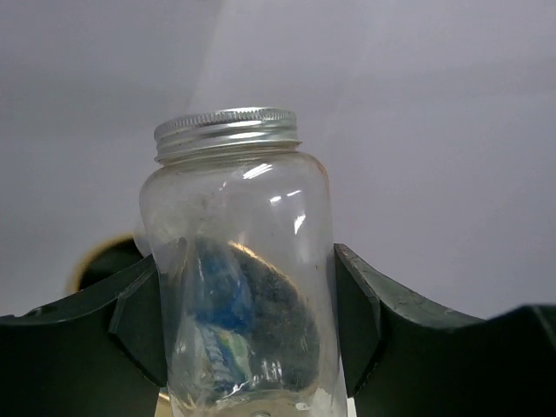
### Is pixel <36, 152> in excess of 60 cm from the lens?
no

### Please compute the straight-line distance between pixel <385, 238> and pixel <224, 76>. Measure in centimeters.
40.7 cm

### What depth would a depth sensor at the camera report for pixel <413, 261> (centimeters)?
61.5 cm

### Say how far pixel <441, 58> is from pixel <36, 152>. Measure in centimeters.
55.3 cm

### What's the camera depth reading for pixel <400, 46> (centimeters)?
52.5 cm

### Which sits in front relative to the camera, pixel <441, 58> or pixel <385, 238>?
pixel <441, 58>

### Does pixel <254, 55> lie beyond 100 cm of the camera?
no

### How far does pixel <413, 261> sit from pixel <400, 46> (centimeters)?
36.3 cm

